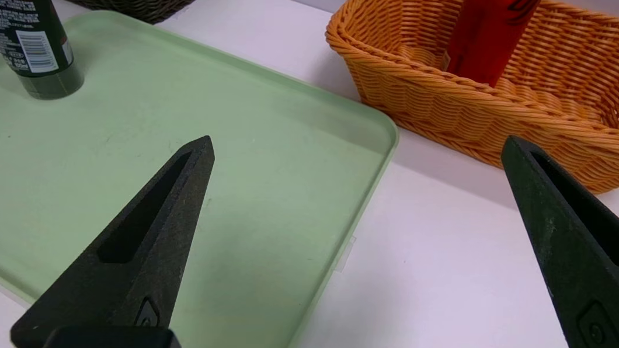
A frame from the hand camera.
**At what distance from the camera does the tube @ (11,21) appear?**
30.0 cm

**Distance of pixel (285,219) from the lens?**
28.2 cm

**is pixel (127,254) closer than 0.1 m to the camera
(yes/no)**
yes

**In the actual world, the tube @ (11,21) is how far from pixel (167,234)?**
32.4 cm

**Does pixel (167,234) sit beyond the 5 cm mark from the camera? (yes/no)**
yes

